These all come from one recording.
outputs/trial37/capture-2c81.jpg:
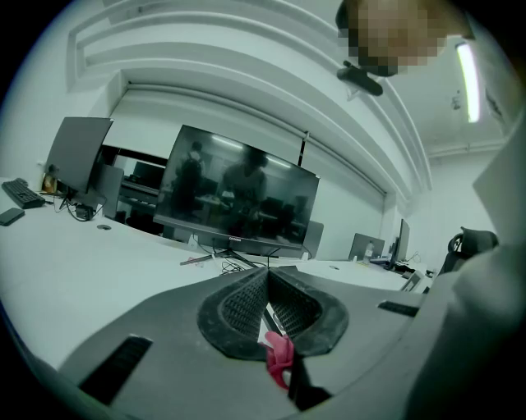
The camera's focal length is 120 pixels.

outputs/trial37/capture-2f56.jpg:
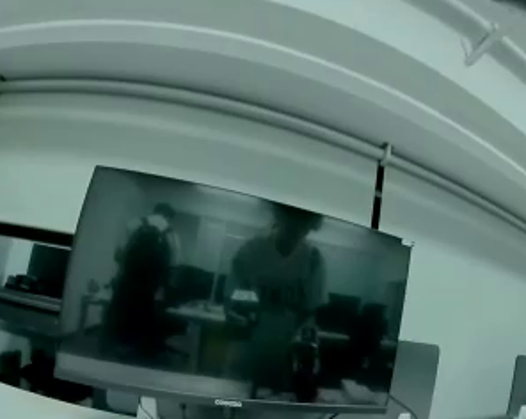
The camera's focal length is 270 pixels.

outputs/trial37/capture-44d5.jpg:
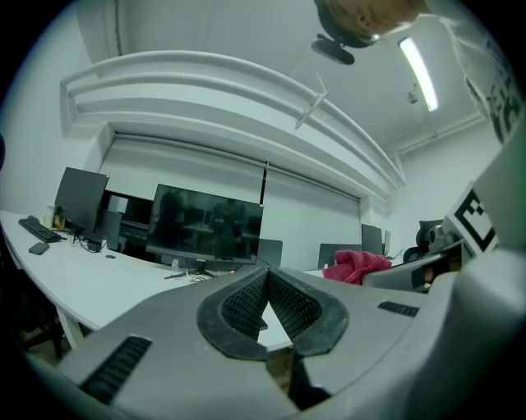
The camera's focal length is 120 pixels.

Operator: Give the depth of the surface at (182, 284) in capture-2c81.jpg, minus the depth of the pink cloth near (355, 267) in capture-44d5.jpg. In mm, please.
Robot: 116
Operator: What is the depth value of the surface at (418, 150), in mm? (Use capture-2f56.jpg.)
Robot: 1017
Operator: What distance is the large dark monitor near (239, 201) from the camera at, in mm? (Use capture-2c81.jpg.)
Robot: 435
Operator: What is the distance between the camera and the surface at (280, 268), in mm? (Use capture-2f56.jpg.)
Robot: 443
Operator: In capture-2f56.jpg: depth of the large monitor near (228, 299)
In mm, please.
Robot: 418
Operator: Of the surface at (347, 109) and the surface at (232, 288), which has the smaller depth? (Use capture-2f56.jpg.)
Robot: surface at (232, 288)
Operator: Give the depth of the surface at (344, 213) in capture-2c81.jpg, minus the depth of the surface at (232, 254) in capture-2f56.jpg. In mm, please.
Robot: 747
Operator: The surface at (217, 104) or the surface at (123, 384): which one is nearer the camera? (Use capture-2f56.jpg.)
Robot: surface at (123, 384)
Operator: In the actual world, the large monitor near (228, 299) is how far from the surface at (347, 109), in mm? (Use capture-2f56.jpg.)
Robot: 835
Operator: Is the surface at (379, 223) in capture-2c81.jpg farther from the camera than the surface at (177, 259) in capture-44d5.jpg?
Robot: yep
